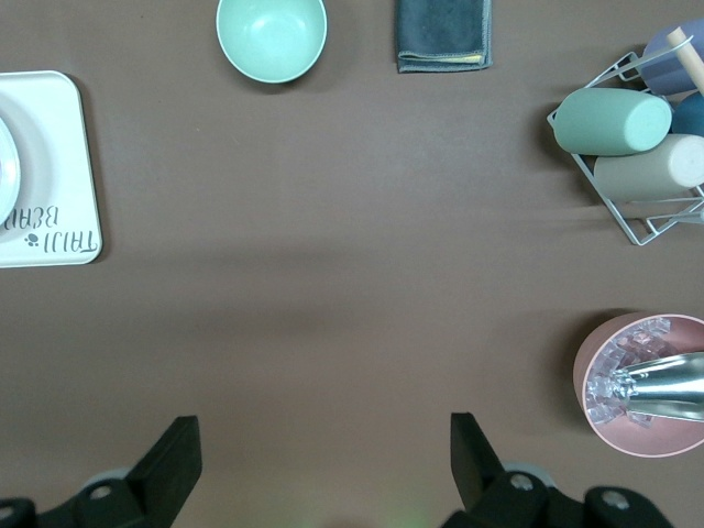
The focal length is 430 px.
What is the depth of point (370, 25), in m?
0.561
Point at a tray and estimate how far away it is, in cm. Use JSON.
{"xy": [52, 226], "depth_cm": 61.6}
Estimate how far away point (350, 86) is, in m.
0.575
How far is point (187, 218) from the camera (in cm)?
61.1
